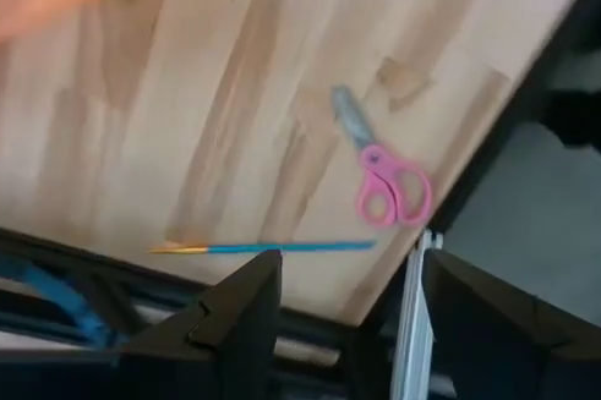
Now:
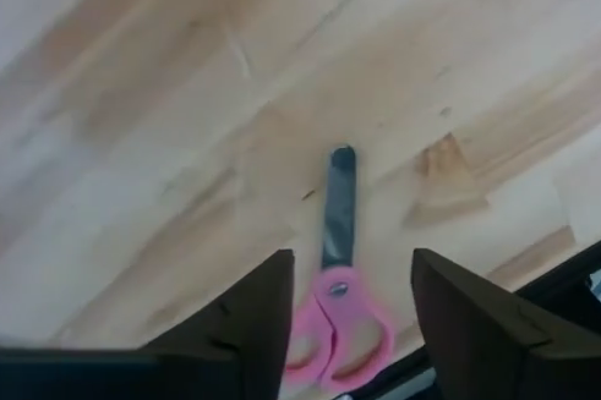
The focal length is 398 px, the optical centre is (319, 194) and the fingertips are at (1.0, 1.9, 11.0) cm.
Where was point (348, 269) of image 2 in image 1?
[374, 146]
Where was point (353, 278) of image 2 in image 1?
[376, 146]
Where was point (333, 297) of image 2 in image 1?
[373, 161]
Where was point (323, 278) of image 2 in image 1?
[363, 154]
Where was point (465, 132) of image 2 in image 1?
[393, 52]
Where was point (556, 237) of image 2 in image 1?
[491, 79]
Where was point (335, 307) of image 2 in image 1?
[378, 167]
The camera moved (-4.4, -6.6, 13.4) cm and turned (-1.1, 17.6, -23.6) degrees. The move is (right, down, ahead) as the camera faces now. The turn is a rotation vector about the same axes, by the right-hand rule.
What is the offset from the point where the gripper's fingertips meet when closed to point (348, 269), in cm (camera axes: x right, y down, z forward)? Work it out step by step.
Same point in image 1: (374, 146)
Lens distortion: small
Corrected for the turn = (374, 146) rotated by (1.1, -17.6, 23.6) degrees = (271, 140)
Shift in y = 140 - 269 = -129 px
Pixels from centre = 140 - 194 = -54 px
Depth = (focal length · move down - pixels from centre · move ahead) / shift = (398 · (-6.6) - (-54) · 13.4) / (-129) = (-2626.8 - (-723.6)) / (-129) = -1903.2 / (-129) = 14.8 cm
Right of the camera = (x - centre x) · depth / focal length = (348 - 319) · 14.8 / 398 = 1.1 cm
Down from the camera = (y - centre y) · depth / focal length = (269 - 194) · 14.8 / 398 = 2.8 cm
From the fingertips = (right, down, depth) - fingertips = (1.1, 2.8, 14.8) - (1.0, 1.9, 11.0) = (0.1, 0.9, 3.8) cm
Between the fingers? no
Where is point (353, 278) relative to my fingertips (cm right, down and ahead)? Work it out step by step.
Same point in image 1: (376, 146)
Lens distortion: small
Corrected for the turn = (376, 146) rotated by (1.1, -17.6, 23.6) degrees = (272, 140)
Shift in y = 140 - 278 = -138 px
Pixels from centre = 140 - 194 = -54 px
Depth = (focal length · move down - pixels from centre · move ahead) / shift = (398 · (-6.6) - (-54) · 13.4) / (-138) = (-2626.8 - (-723.6)) / (-138) = -1903.2 / (-138) = 13.8 cm
Right of the camera = (x - centre x) · depth / focal length = (353 - 319) · 13.8 / 398 = 1.2 cm
Down from the camera = (y - centre y) · depth / focal length = (278 - 194) · 13.8 / 398 = 2.9 cm
From the fingertips = (right, down, depth) - fingertips = (1.2, 2.9, 13.8) - (1.0, 1.9, 11.0) = (0.2, 1.0, 2.8) cm
Between the fingers? no
